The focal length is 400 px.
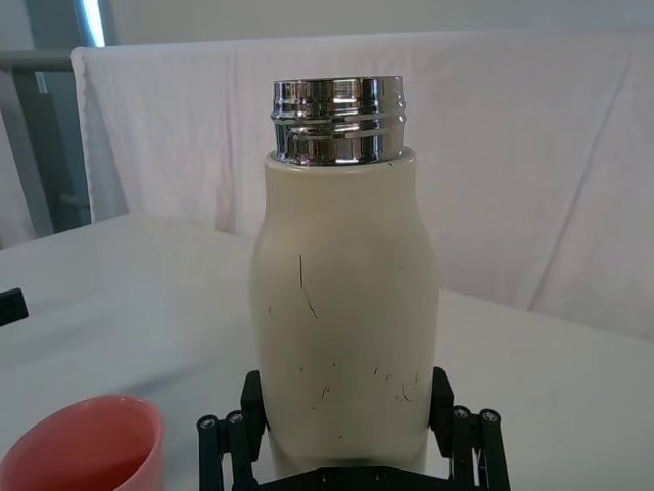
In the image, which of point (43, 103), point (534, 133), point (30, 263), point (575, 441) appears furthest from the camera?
point (43, 103)

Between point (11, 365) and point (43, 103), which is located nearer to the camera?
point (11, 365)

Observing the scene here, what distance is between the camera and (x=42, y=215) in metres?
1.100

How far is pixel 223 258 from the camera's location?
0.608 metres

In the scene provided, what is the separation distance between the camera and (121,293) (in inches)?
19.69

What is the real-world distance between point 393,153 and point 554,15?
2.226 ft

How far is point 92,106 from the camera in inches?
33.77

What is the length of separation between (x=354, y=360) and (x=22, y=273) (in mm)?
595

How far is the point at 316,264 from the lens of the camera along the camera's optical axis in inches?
4.74

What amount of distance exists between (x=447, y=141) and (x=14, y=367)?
0.523 meters

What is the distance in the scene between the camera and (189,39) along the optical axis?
102.1cm

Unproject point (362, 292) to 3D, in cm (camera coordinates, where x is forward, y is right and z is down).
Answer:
(12.2, 1.0, 1.2)

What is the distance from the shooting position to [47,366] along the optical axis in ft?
1.199

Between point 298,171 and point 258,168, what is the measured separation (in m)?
0.611

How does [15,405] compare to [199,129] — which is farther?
[199,129]

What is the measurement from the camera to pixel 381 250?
0.120m

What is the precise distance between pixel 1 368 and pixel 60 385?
7.0 cm

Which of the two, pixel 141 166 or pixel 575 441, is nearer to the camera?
pixel 575 441

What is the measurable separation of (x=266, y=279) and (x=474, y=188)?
44.1 centimetres

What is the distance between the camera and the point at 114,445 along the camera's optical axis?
0.718 feet

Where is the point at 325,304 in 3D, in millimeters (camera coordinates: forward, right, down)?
(124, -2, 16)

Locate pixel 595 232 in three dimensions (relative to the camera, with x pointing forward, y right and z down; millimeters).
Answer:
(458, 304, -22)

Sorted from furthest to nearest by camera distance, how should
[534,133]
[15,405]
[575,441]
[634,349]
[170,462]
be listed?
[534,133], [634,349], [15,405], [575,441], [170,462]
